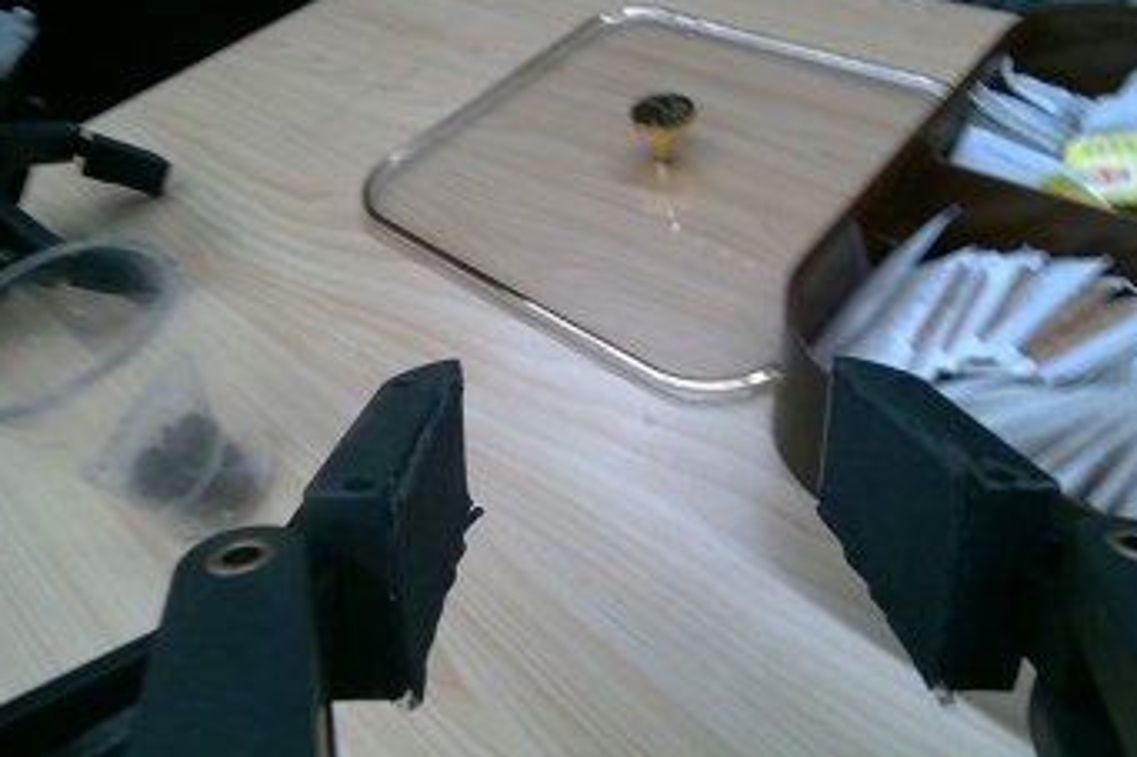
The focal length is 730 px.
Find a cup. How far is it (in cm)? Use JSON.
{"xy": [65, 358], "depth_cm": 33.4}
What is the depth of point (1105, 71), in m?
0.31
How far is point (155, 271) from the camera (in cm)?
34.1
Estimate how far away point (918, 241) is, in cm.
25.6
